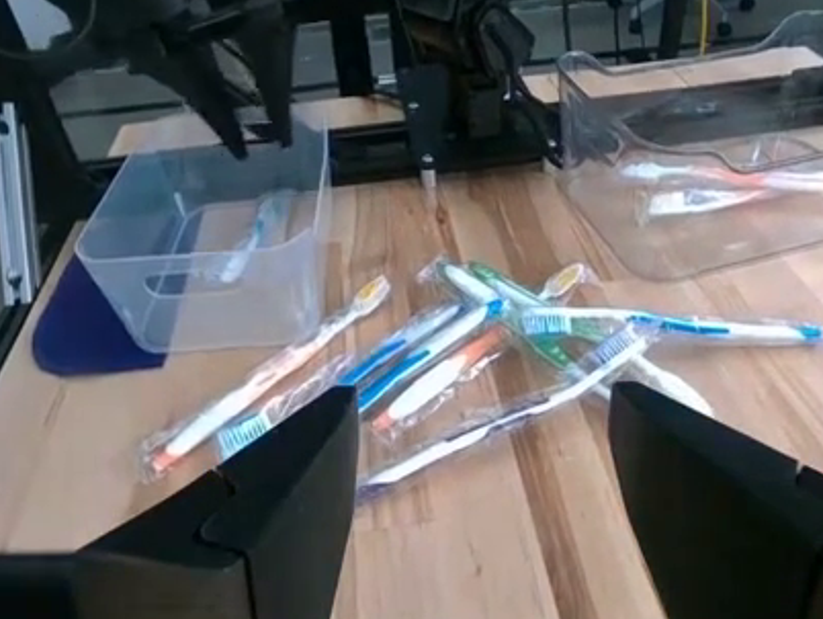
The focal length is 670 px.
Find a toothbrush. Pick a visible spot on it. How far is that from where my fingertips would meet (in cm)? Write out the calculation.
Where the fingertips would meet: pixel (498, 406), depth ≈ 10.9 cm
Toothbrush: pixel (293, 355), depth ≈ 41.7 cm
Ahead = object depth - fingertip depth = 41.7 - 10.9 = 30.8 cm
Right of the fingertips ≈ -9.8 cm
Down from the fingertips ≈ 2.1 cm
Straight-line distance = √(ahead² + right² + down²) = √(30.8² + (-9.8)² + 2.1²) = 32.4 cm
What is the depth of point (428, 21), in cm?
51.7
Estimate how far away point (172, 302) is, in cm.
40.0
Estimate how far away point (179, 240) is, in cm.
52.4
